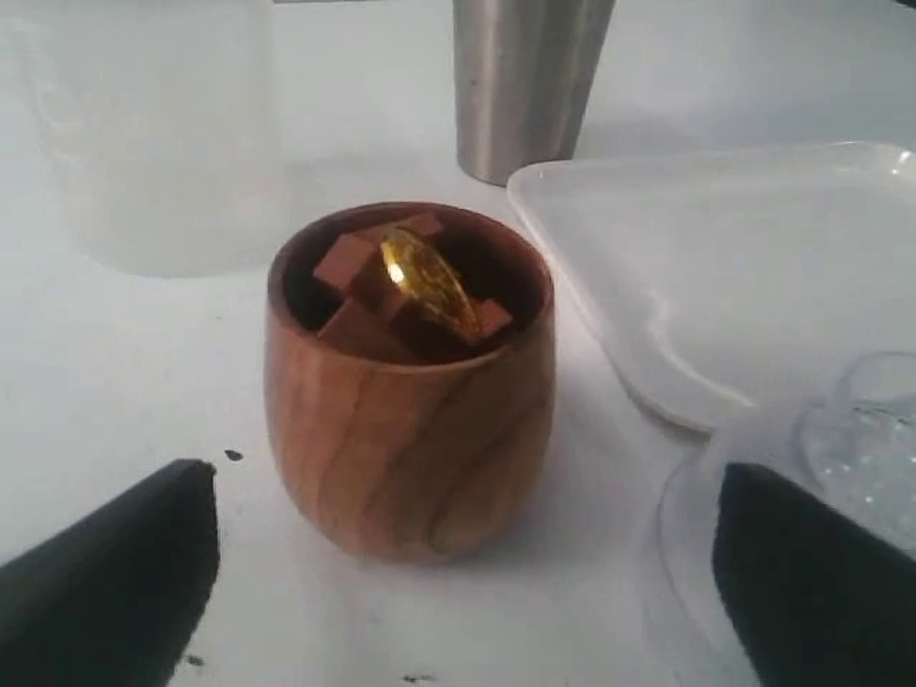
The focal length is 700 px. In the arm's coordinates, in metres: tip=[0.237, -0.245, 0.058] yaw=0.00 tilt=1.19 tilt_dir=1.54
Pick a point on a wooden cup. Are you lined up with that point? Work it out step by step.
Wooden cup: pixel (411, 461)
Spot straight below the gripper: (433, 672)
Error right in the image ≈ -0.009 m
Error up in the image ≈ 0.023 m
Image right, in the arm's axes = (cos(yaw), sin(yaw)) = (cos(0.00), sin(0.00)) = (1.000, 0.000)
Image up, in the arm's axes = (-sin(yaw), cos(yaw)) = (0.000, 1.000)
Move = error right × image right + error up × image up = -0.009 × (1.000, 0.000) + 0.023 × (0.000, 1.000) = (-0.009, 0.023) m
Goal = tip + move = (0.237, -0.245) + (-0.009, 0.023) = (0.228, -0.222) m
Distance to move = √((-0.009)² + 0.023²) = 0.025 m
Lined up (within 0.02 m)? 0.025 ≥ 0.02, so no
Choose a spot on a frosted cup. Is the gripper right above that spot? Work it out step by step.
Frosted cup: pixel (150, 93)
Spot straight below the gripper: (433, 672)
Error right in the image ≈ -0.106 m
Error up in the image ≈ 0.163 m
Image right, in the arm's axes = (cos(yaw), sin(yaw)) = (cos(0.00), sin(0.00)) = (1.000, 0.000)
Image up, in the arm's axes = (-sin(yaw), cos(yaw)) = (0.000, 1.000)
Move = error right × image right + error up × image up = -0.106 × (1.000, 0.000) + 0.163 × (0.000, 1.000) = (-0.106, 0.163) m
Goal = tip + move = (0.237, -0.245) + (-0.106, 0.163) = (0.131, -0.082) m
Distance to move = √((-0.106)² + 0.163²) = 0.194 m
Lined up (within 0.02 m)? 0.194 ≥ 0.02, so no
